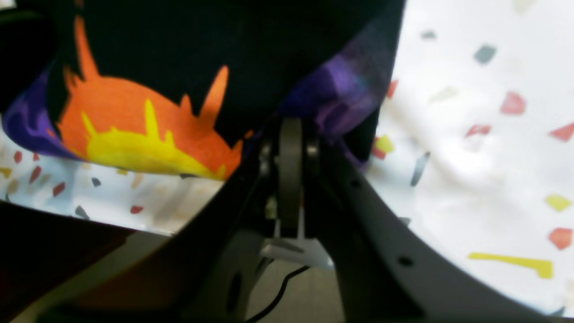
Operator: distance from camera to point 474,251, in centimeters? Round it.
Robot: Around 11 cm
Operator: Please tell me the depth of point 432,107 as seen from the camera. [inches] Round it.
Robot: Around 4 in
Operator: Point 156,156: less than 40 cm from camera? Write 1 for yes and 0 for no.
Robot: 1
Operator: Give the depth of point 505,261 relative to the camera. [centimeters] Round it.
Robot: Around 11 cm
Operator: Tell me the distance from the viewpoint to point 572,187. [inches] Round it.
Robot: Around 4 in
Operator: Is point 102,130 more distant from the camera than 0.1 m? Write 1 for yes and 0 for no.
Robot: 1
